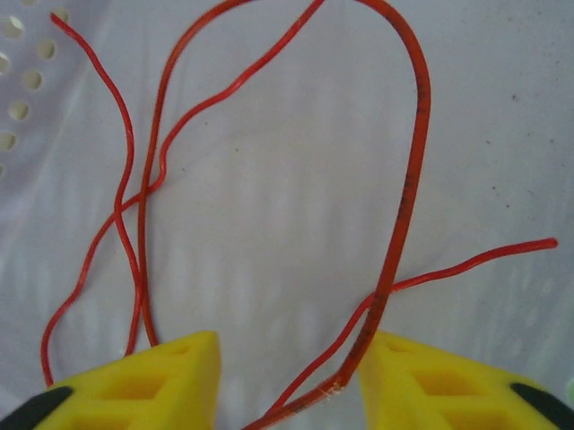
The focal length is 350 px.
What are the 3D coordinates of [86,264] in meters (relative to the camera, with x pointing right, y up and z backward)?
(-0.092, -0.023, -0.163)

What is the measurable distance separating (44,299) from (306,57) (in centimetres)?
16.5

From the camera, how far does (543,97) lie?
0.131m

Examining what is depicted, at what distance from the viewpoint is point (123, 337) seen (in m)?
0.160

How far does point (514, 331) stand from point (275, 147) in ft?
0.384

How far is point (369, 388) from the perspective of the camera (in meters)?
0.083

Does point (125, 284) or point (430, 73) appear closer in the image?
point (430, 73)

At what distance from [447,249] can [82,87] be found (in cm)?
17.8

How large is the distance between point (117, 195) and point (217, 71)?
0.073 m

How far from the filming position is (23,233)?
0.556ft

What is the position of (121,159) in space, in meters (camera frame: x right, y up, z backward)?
(-0.074, 0.026, -0.162)

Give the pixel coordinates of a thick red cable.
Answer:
[406, 184]

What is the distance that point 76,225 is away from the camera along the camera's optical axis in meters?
0.165

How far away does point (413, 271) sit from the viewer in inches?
5.44

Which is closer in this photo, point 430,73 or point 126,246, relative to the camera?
point 430,73

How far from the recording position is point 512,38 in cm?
13.4

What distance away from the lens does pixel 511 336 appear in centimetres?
13.1
